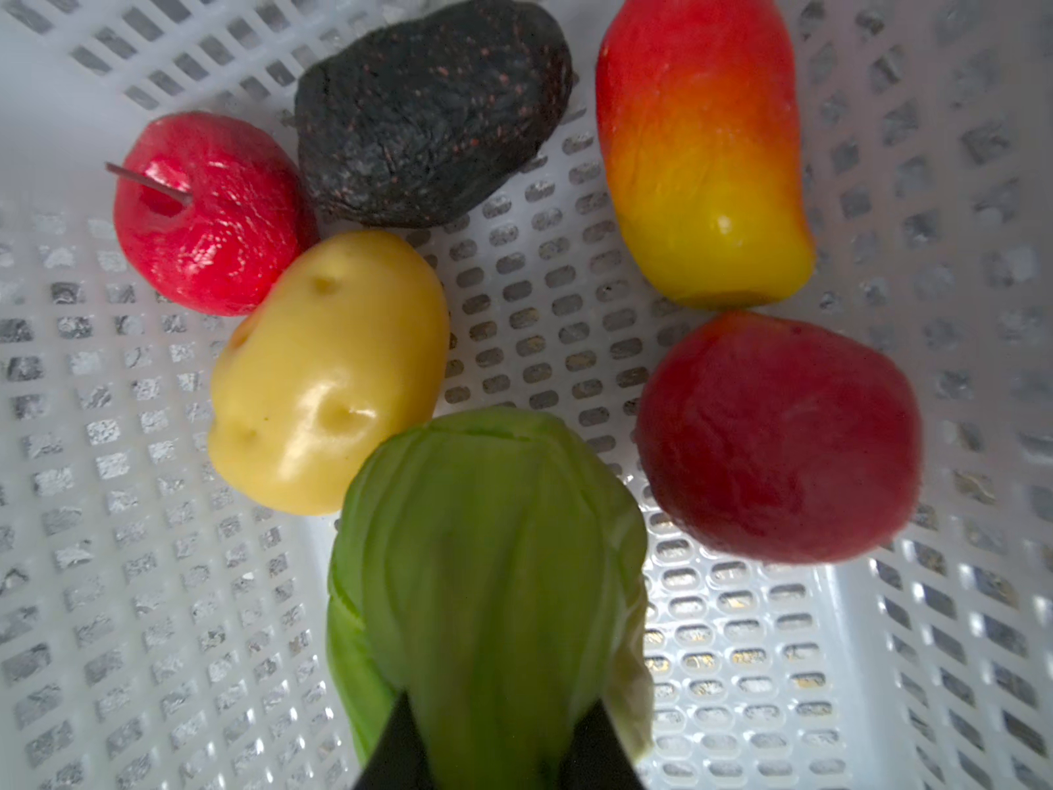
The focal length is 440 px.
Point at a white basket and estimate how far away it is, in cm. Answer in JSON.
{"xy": [105, 604], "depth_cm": 13.0}
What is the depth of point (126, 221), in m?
0.134
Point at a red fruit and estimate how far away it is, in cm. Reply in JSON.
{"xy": [776, 440], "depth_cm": 8.7}
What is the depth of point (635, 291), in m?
0.148
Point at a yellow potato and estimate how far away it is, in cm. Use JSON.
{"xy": [329, 368], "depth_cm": 12.3}
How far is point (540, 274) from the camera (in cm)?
15.6
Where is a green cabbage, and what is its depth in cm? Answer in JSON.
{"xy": [487, 607], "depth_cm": 6.5}
